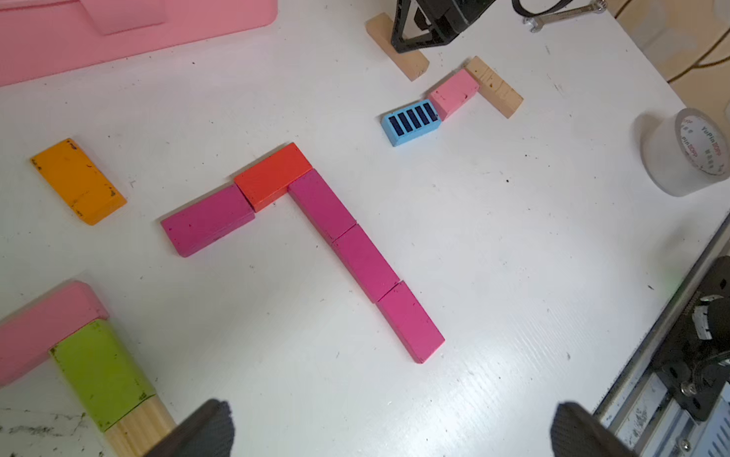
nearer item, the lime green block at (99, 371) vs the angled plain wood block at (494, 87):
The lime green block.
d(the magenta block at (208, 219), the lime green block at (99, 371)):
111 mm.
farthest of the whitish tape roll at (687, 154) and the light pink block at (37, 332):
The whitish tape roll.
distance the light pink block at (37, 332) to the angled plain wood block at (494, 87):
433 mm.
